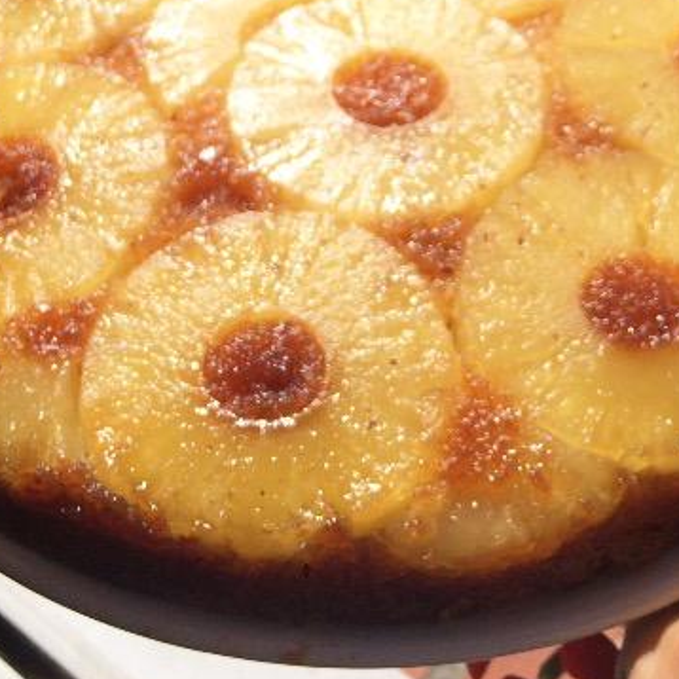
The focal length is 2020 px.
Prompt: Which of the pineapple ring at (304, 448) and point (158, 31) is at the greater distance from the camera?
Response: point (158, 31)

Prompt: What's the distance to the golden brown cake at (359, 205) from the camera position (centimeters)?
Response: 46.1

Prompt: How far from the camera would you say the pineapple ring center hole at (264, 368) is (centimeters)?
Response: 42.9

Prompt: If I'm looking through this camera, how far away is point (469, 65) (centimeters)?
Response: 49.0

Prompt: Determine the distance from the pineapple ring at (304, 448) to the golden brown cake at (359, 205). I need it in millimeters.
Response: 66

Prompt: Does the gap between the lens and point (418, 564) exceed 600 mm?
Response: no

